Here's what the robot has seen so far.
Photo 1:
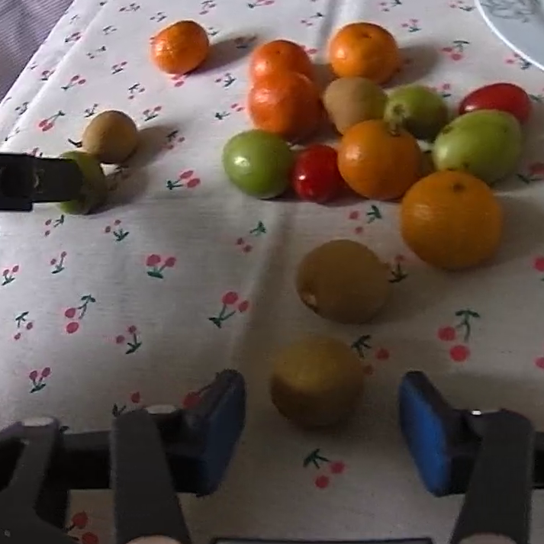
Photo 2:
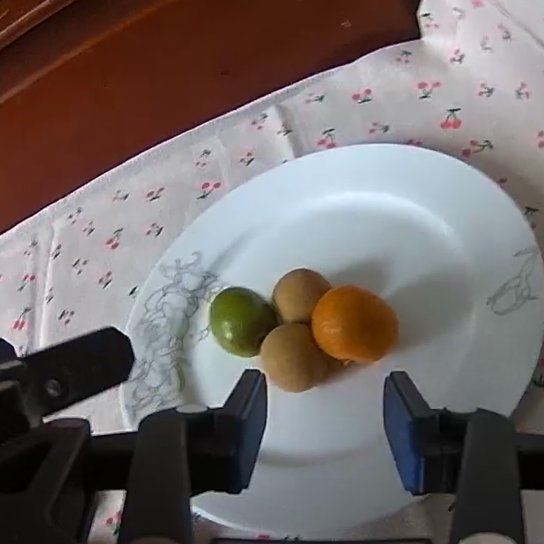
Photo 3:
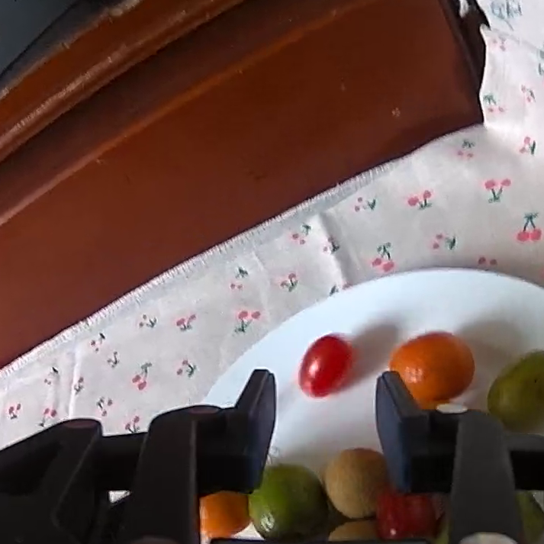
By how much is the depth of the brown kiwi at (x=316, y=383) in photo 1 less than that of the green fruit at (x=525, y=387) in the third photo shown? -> 2.7 centimetres
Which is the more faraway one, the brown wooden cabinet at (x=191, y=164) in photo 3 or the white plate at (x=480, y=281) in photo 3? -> The brown wooden cabinet
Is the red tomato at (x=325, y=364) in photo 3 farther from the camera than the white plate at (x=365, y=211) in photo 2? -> No
